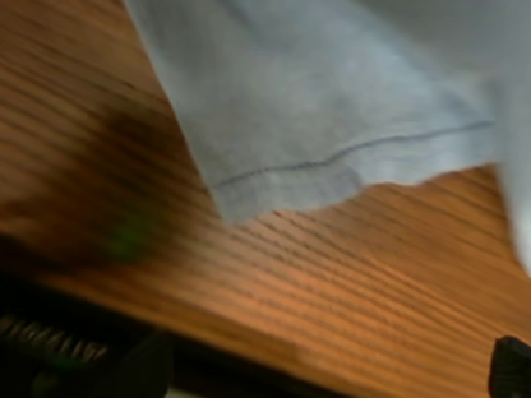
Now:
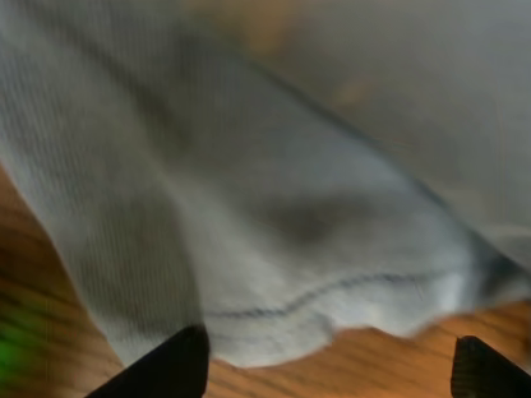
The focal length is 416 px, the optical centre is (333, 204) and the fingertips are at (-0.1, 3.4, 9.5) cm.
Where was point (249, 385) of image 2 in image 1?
[304, 237]
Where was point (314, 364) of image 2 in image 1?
[349, 219]
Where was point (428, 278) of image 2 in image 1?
[428, 138]
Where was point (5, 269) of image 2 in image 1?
[149, 140]
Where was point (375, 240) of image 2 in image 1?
[386, 107]
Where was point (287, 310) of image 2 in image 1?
[328, 161]
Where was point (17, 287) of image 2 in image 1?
[155, 154]
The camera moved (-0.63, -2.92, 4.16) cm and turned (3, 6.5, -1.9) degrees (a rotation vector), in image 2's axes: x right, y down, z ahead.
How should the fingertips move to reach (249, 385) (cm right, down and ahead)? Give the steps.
In image 1: (304, 237)
Lens distortion: small
Corrected for the turn = (304, 237) rotated by (-3, -6.5, 1.9) degrees = (254, 258)
Shift in y = 258 − 385 = -127 px
Pixels from centre = 258 − 204 = 54 px
Depth = (focal length × move down − pixels from centre × move ahead) ÷ shift = (416 × (-2.92) − 54 × 4.16) ÷ (-127) = (-1214.72 − 224.64) ÷ (-127) = -1439.36 ÷ (-127) = 11.3 cm
Right of the camera = (x − centre x) × depth ÷ focal length = (249 − 333) × 11.3 ÷ 416 = -2.3 cm
Down from the camera = (y − centre y) × depth ÷ focal length = (385 − 204) × 11.3 ÷ 416 = 4.9 cm
Offset = (right, down, depth) − fingertips = (-2.3, 4.9, 11.3) − (-0.1, 3.4, 9.5) = (-2.2, 1.5, 1.8) cm
If I closed now, would that point be between the fingertips? no
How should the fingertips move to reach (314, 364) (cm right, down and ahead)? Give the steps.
In image 1: (349, 219)
Lens distortion: small
Corrected for the turn = (349, 219) rotated by (-3, -6.5, 1.9) degrees = (301, 241)
Shift in y = 241 − 364 = -123 px
Pixels from centre = 241 − 204 = 37 px
Depth = (focal length × move down − pixels from centre × move ahead) ÷ shift = (416 × (-2.92) − 37 × 4.16) ÷ (-123) = (-1214.72 − 153.92) ÷ (-123) = -1368.64 ÷ (-123) = 11.1 cm
Right of the camera = (x − centre x) × depth ÷ focal length = (314 − 333) × 11.1 ÷ 416 = -0.5 cm
Down from the camera = (y − centre y) × depth ÷ focal length = (364 − 204) × 11.1 ÷ 416 = 4.3 cm
Offset = (right, down, depth) − fingertips = (-0.5, 4.3, 11.1) − (-0.1, 3.4, 9.5) = (-0.4, 0.9, 1.6) cm
If I closed now, would that point be between the fingertips? maybe
